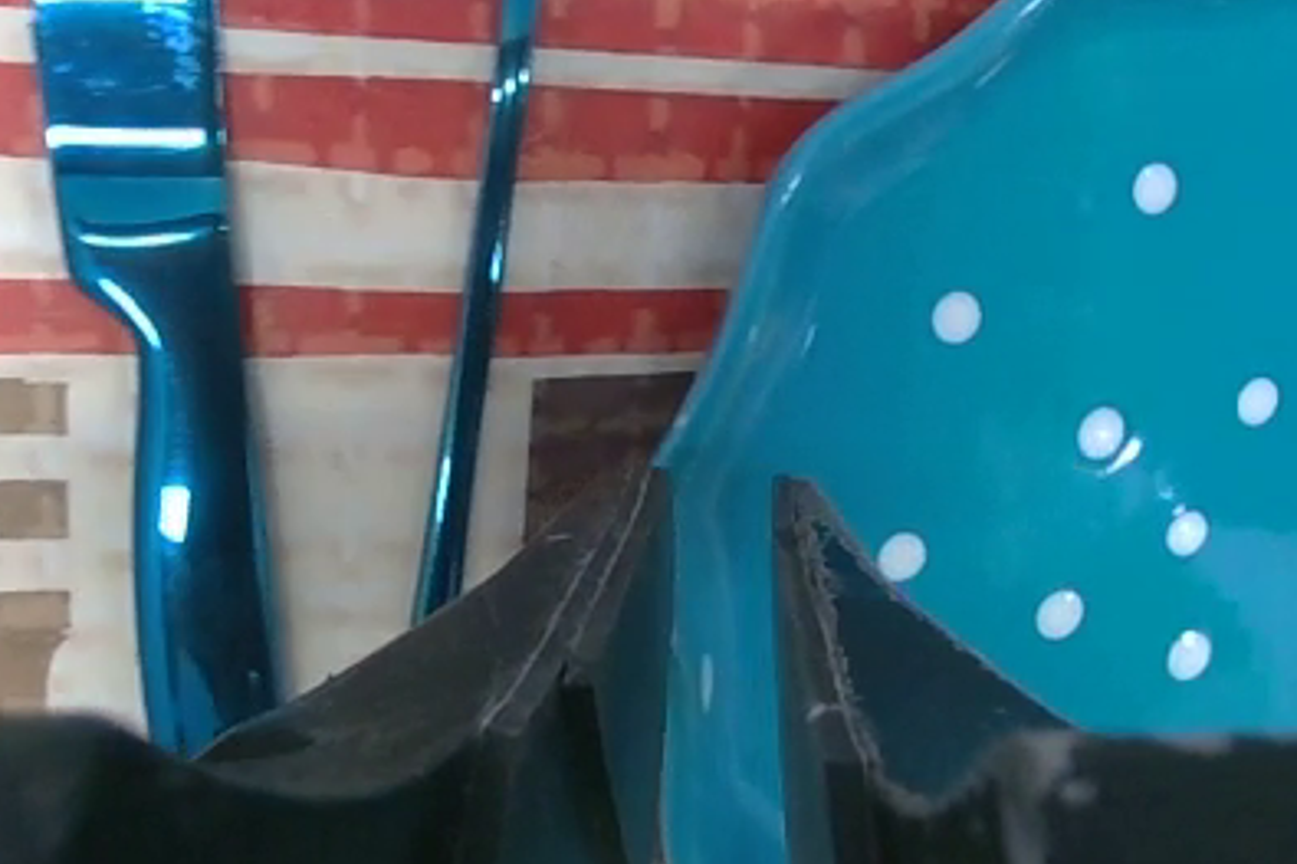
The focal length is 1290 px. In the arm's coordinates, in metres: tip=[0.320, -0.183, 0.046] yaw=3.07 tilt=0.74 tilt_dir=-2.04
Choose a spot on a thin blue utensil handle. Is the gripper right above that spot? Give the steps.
Thin blue utensil handle: pixel (201, 592)
Where the gripper would land: (668, 442)
Gap right in the image ≈ -0.059 m
Gap up in the image ≈ -0.018 m
Image right, in the arm's axes = (cos(yaw), sin(yaw)) = (cos(3.07), sin(3.07)) = (-0.997, 0.072)
Image up, in the arm's axes = (-sin(yaw), cos(yaw)) = (-0.072, -0.997)
Move = gap right × image right + gap up × image up = -0.059 × (-0.997, 0.072) + (-0.018) × (-0.072, -0.997) = (0.060, 0.014) m
Goal = tip + move = (0.320, -0.183) + (0.060, 0.014) = (0.380, -0.169) m
Distance to move = √(0.060² + 0.014²) = 0.062 m
Lined up (within 0.02 m)? 0.062 ≥ 0.02, so no
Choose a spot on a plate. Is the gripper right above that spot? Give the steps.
Plate: pixel (1246, 330)
Where the gripper would land: (668, 442)
Gap right in the image ≈ 0.098 m
Gap up in the image ≈ 0.007 m
Image right, in the arm's axes = (cos(yaw), sin(yaw)) = (cos(3.07), sin(3.07)) = (-0.997, 0.072)
Image up, in the arm's axes = (-sin(yaw), cos(yaw)) = (-0.072, -0.997)
Move = gap right × image right + gap up × image up = 0.098 × (-0.997, 0.072) + 0.007 × (-0.072, -0.997) = (-0.098, 0.000) m
Goal = tip + move = (0.320, -0.183) + (-0.098, 0.000) = (0.222, -0.183) m
Distance to move = √((-0.098)² + 0.000²) = 0.098 m
Lined up (within 0.02 m)? 0.098 ≥ 0.02, so no
